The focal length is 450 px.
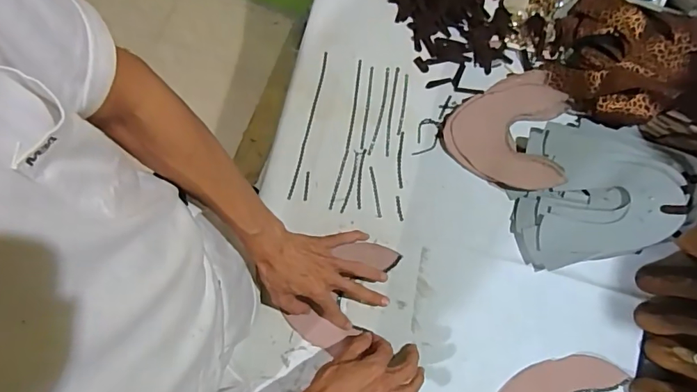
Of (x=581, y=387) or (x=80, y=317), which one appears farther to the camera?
(x=581, y=387)

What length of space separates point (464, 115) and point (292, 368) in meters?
0.450

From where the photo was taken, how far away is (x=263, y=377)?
632 millimetres

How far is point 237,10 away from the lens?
1609mm

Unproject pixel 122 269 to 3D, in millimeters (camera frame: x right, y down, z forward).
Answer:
(-148, 48, 298)

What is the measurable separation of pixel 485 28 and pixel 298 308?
0.520 metres

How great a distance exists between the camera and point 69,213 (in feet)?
0.861

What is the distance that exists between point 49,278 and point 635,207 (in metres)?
0.637

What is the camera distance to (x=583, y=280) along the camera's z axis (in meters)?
0.657

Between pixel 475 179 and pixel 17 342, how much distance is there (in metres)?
0.594

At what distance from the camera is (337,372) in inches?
21.38

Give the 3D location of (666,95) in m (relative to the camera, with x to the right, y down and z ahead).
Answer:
(0.435, -0.137, 0.621)

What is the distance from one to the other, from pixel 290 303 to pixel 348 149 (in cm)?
24.3

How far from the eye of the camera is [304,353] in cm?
63.5

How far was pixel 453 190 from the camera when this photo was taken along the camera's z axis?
2.239ft

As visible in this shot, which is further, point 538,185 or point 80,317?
point 538,185

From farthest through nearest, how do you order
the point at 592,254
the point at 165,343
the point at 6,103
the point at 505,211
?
the point at 505,211 → the point at 592,254 → the point at 165,343 → the point at 6,103

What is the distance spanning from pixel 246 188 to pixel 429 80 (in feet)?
1.207

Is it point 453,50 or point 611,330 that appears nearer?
point 611,330

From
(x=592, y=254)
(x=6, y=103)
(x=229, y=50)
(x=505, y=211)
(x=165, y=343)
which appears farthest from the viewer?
(x=229, y=50)

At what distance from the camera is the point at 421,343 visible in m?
0.641

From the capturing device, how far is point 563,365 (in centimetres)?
63.7

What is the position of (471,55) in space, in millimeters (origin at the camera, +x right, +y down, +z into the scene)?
(195, -223, 720)
